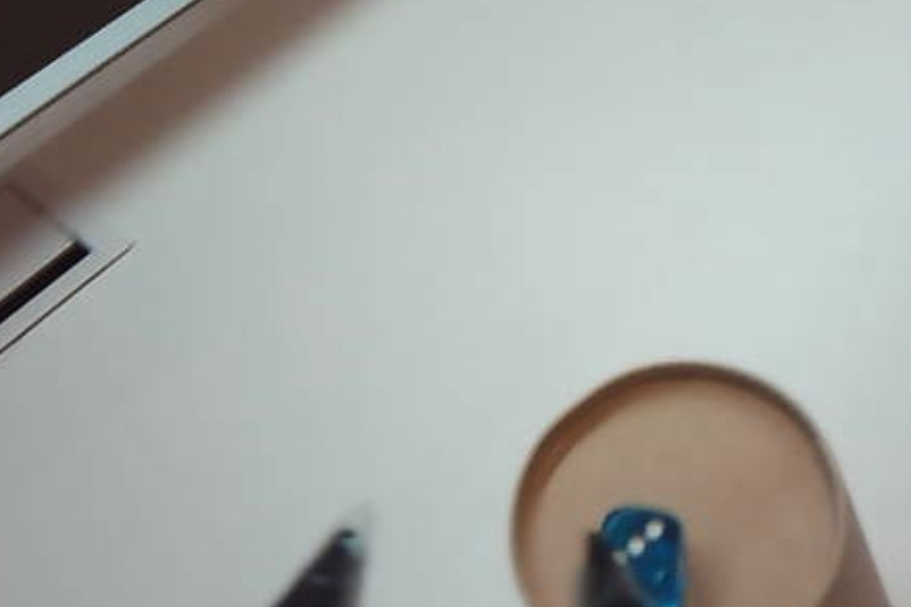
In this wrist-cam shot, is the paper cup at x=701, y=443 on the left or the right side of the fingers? Right
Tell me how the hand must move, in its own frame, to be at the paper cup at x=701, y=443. 32 millimetres to the right, 31 millimetres down, 50 millimetres forward
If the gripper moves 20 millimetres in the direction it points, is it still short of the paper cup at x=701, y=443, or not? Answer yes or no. Yes
